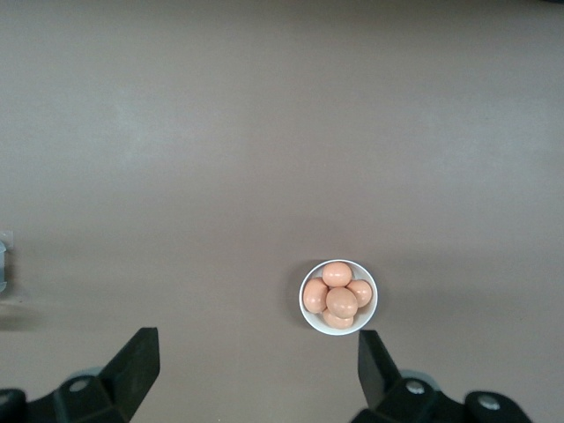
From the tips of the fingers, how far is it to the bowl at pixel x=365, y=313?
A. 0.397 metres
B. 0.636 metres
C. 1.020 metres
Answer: A.
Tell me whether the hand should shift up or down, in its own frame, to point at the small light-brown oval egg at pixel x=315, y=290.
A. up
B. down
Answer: B.
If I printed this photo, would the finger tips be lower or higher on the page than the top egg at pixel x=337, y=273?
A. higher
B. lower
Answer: B.
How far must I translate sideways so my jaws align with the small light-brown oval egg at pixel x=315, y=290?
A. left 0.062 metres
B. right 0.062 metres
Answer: B.
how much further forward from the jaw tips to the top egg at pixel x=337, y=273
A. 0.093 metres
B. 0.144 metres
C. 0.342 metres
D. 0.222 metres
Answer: C.
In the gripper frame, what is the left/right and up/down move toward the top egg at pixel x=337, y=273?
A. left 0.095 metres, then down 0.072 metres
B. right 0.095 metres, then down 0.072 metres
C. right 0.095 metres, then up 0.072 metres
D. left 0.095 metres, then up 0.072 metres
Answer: B.
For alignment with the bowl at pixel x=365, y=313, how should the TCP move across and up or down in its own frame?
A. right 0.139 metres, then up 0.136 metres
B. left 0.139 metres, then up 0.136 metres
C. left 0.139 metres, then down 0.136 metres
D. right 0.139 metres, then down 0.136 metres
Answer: D.
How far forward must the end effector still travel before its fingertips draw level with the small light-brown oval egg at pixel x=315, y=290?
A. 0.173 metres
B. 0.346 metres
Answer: B.
